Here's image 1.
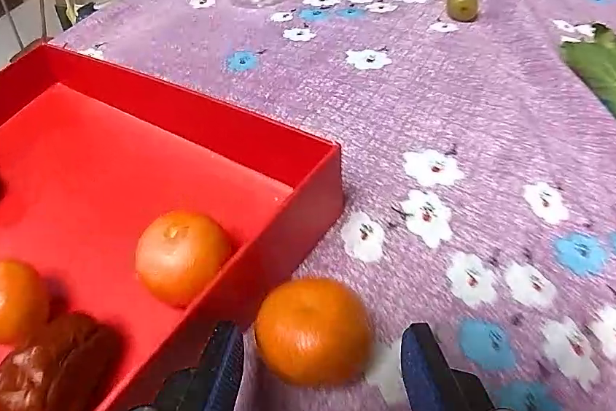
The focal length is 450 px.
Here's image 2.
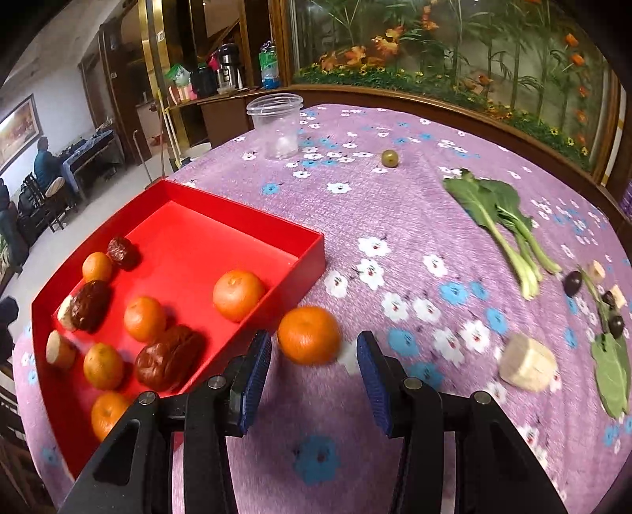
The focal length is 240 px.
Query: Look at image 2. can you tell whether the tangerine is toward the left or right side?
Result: Left.
